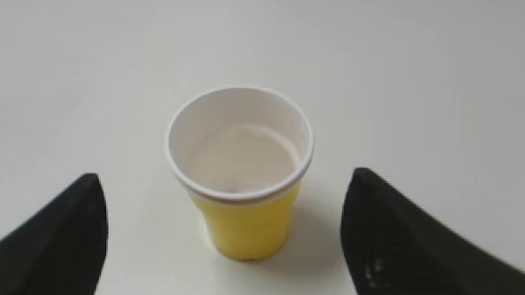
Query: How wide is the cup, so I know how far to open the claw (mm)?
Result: approx. 62 millimetres
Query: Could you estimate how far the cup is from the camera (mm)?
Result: approx. 252 millimetres
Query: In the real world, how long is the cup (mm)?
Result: approx. 88 millimetres
